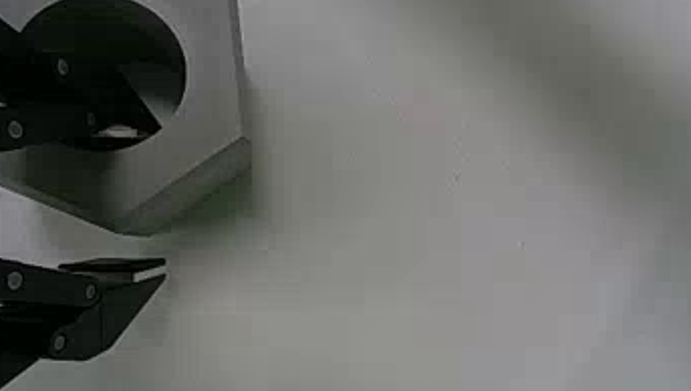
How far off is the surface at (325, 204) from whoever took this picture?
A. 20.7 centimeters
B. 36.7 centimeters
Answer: A
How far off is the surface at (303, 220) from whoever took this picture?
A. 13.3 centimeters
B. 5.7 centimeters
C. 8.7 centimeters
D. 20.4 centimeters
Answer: D
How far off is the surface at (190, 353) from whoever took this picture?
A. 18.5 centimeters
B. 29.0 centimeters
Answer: A
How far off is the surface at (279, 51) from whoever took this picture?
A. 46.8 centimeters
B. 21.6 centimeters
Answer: B
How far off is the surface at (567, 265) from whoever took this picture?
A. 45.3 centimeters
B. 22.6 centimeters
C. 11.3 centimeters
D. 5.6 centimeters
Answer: B
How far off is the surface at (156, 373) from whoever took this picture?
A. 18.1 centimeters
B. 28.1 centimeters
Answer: A
